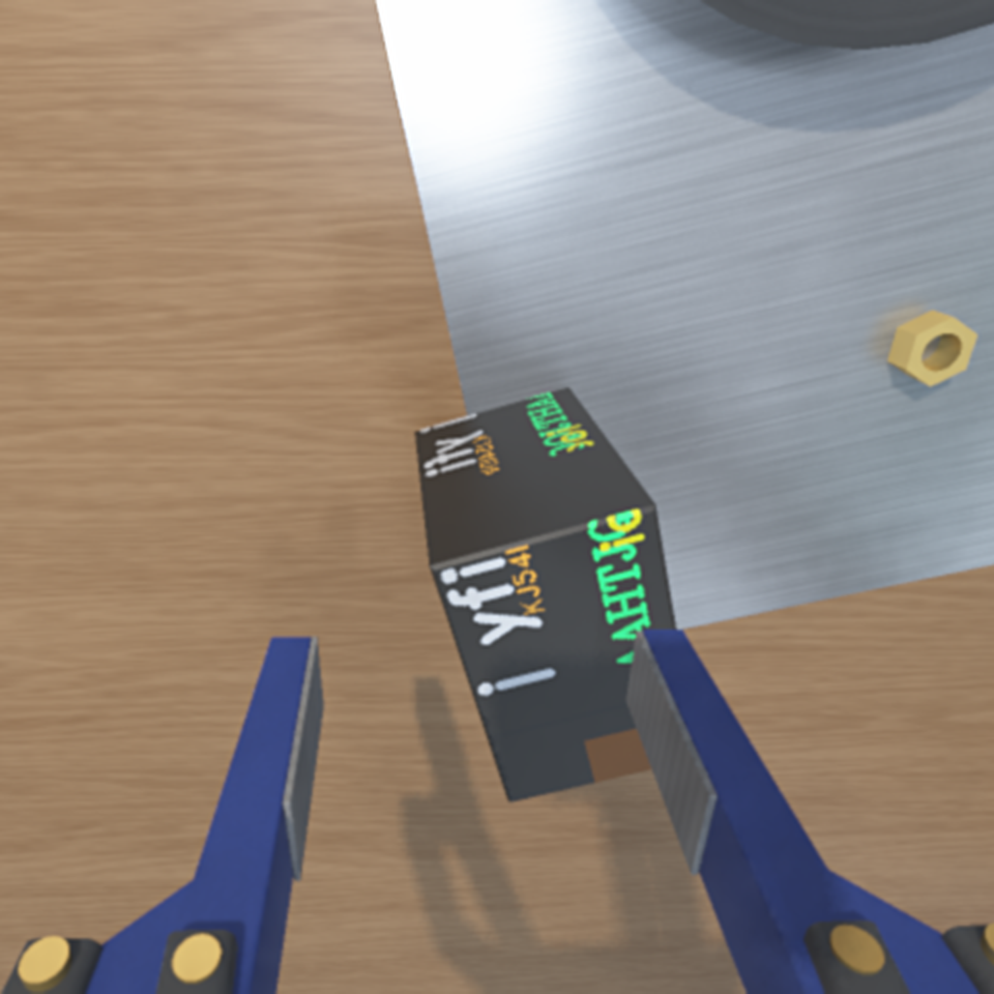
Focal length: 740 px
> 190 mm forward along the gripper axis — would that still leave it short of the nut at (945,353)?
No
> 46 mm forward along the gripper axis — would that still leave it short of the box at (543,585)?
No
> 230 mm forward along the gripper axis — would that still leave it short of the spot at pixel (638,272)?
No
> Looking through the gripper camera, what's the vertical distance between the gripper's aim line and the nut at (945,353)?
A correction of 26 mm up.
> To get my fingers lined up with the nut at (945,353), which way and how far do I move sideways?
Looks like 133 mm right.
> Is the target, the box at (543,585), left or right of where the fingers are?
The box at (543,585)? right.
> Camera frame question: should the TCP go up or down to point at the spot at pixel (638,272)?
It has to go up to point at the spot at pixel (638,272).
